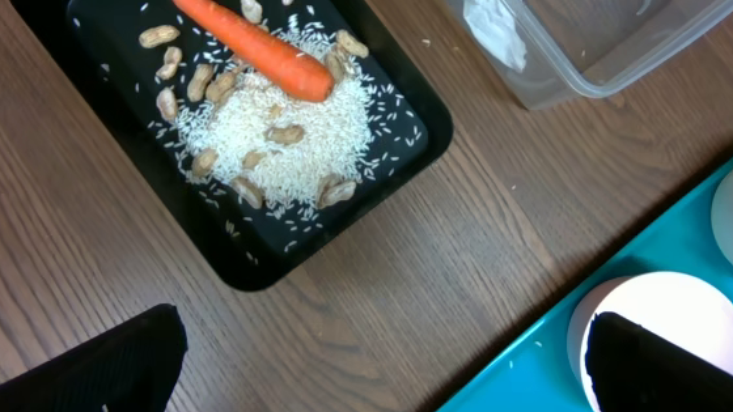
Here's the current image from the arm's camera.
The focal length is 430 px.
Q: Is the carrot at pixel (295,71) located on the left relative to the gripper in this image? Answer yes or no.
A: Yes.
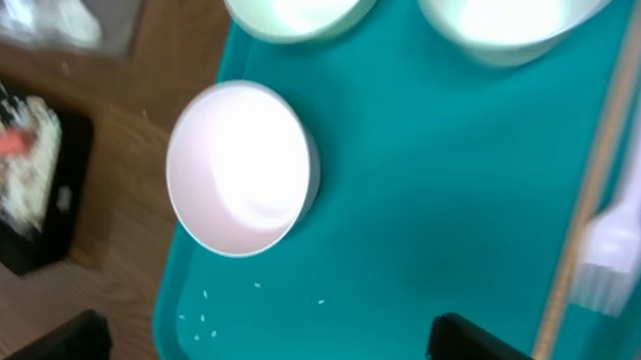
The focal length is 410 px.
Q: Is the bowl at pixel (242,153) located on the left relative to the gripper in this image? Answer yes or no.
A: Yes.
